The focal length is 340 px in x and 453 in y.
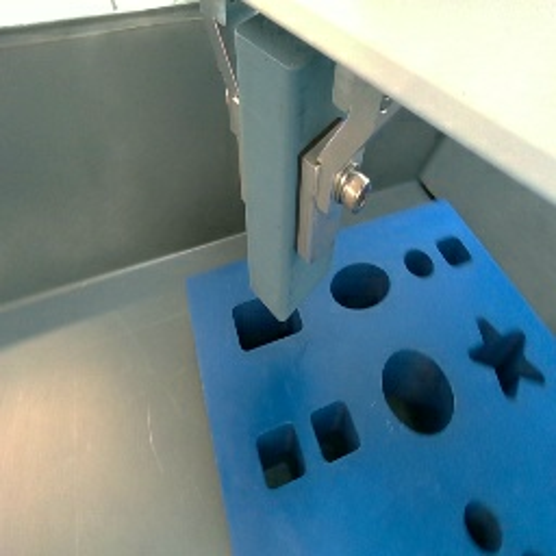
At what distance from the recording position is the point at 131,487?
0.219 metres

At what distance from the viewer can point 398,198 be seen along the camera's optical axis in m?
0.373

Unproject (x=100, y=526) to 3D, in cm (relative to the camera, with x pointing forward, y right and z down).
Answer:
(20.8, -10.6, 11.6)

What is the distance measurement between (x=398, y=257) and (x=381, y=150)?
13.3cm

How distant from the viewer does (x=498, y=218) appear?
322 mm

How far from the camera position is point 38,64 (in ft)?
0.767

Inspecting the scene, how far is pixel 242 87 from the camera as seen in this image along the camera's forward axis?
0.371 feet

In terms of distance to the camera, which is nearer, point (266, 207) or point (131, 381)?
point (266, 207)

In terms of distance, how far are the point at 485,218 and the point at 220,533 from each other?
0.316 metres

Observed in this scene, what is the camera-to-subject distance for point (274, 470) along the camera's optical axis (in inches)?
8.73

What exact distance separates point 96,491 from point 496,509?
9.20 inches

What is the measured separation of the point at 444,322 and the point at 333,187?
154mm

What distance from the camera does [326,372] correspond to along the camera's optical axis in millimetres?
209

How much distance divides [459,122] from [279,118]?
0.196 ft

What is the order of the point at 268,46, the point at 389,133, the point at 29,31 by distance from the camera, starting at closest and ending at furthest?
the point at 268,46
the point at 29,31
the point at 389,133

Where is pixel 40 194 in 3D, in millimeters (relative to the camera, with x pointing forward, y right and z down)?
(264, -182, -49)

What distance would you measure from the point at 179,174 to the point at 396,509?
0.247m

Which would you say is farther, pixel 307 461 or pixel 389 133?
pixel 389 133

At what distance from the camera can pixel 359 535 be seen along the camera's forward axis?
0.542 ft

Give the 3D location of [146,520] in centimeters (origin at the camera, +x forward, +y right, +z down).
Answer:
(21.0, -7.8, 11.4)

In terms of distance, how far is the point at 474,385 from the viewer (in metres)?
0.207

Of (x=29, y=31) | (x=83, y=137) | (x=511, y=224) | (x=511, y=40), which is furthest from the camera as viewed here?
(x=511, y=224)

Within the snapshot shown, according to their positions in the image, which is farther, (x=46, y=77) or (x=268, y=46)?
(x=46, y=77)
